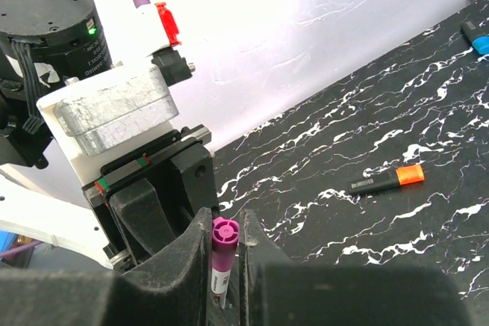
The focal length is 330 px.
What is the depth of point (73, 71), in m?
0.181
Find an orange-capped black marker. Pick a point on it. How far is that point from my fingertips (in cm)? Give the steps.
Where the fingertips would meet: at (227, 216), depth ~ 14.9 cm
Orange-capped black marker: at (390, 179), depth ~ 48.0 cm
Ahead = object depth - fingertip depth = 48.0 - 14.9 = 33.1 cm
Right of the fingertips ~ 22.4 cm
Down from the fingertips ~ -1.4 cm
Straight-line distance = sqrt(ahead**2 + right**2 + down**2) = sqrt(33.1**2 + 22.4**2 + (-1.4)**2) = 40.0 cm
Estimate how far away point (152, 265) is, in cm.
8.2
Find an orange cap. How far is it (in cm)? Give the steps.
Pixel: (410, 173)
Edge pixels: (398, 177), (422, 172)
Span in the image = sqrt((422 - 398)**2 + (177 - 172)**2) = 25 px
Actual span ~ 3.4 cm
Depth = focal length * actual span / span in the image = 330 * 3.4 / 25 = 44.9 cm
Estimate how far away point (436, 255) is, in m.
0.402
